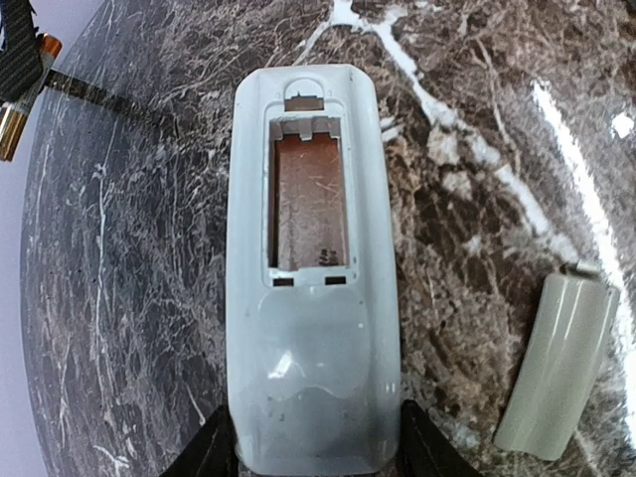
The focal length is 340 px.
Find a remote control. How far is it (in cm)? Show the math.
Location: (310, 328)
Opposite edges: (226, 271), (395, 269)
Size in pixels = √((395 - 226)² + (271 - 269)²) = 169 px
Real size ≈ 4.7 cm
Distance from the camera = focal length · real size / size in pixels = 340 · 4.7 / 169 = 9.5 cm
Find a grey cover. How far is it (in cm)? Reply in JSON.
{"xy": [556, 368], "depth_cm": 7.2}
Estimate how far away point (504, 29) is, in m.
0.094
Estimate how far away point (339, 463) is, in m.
0.079
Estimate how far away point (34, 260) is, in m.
0.354
